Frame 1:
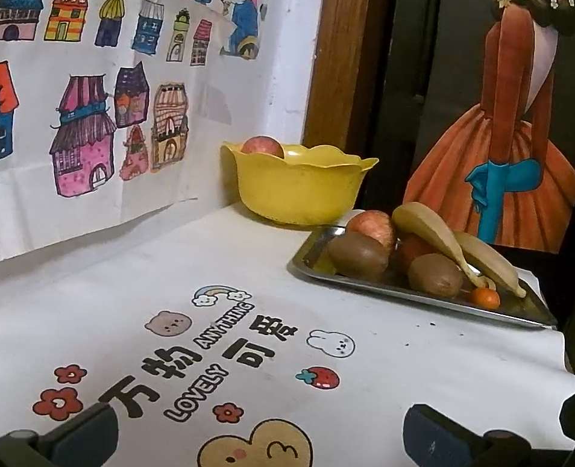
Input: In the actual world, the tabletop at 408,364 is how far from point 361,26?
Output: ~59.1 centimetres
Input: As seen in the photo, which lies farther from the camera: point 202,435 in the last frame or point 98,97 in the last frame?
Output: point 98,97 in the last frame
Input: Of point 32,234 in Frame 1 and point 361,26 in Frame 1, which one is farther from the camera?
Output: point 361,26 in Frame 1
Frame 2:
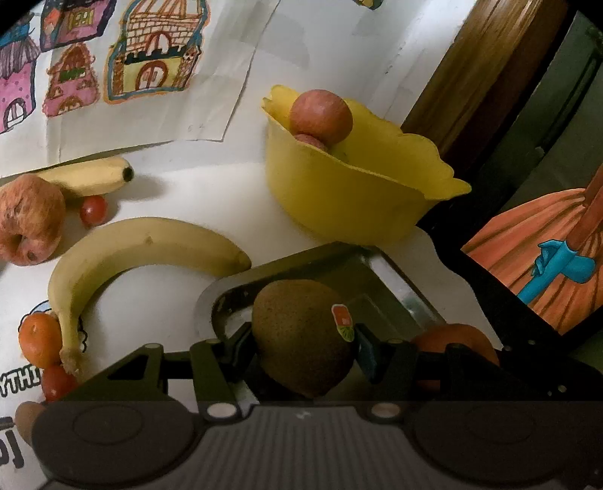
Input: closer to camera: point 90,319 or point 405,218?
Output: point 90,319
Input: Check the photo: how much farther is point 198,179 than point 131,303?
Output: ~10.6 centimetres
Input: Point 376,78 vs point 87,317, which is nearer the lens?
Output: point 87,317
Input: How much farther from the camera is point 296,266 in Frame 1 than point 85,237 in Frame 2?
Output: 32.9 centimetres
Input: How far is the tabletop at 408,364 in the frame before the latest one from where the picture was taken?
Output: ~34.8 centimetres
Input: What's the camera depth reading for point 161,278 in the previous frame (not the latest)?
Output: ~42.2 centimetres
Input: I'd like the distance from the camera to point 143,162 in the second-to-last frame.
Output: ~46.4 centimetres
